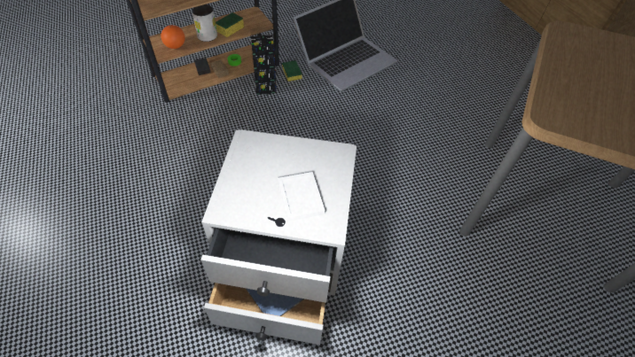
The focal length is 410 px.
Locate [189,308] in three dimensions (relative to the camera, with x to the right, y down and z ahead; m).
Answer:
(-0.336, 0.341, 1.065)

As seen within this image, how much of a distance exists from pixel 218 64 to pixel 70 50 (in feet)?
2.22

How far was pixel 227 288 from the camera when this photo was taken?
1086mm

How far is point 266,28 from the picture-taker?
1.54 metres

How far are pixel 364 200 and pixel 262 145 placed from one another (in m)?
0.41

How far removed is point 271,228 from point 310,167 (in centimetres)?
19.1

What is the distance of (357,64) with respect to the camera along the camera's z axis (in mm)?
1687

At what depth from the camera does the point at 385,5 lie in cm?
198.1

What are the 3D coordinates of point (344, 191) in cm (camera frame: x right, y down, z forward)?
(6.1, 3.1, 96.9)

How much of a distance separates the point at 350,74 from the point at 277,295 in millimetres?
942

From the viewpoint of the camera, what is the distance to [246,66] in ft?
5.46

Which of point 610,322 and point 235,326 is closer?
point 235,326

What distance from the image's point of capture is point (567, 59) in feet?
3.30

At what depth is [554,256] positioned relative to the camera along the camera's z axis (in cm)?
121.1

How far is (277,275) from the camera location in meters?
0.87

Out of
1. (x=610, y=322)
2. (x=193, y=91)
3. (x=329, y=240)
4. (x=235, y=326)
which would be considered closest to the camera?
(x=329, y=240)

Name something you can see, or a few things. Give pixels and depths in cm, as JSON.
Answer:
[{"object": "box", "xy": [219, 68], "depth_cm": 161.0}, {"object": "laptop", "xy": [340, 44], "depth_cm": 174.1}]
